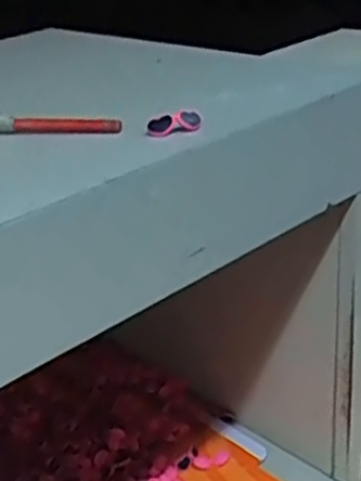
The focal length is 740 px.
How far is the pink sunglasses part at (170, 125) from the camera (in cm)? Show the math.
Opposite edges: (146, 128), (202, 119)
Actual span ~ 2.4 cm
Apparent span = sqrt((202 - 146)**2 + (128 - 119)**2) = 57 px
Distance from the camera = focal length * actual span / apparent span = 740 * 2.4 / 57 = 31.2 cm
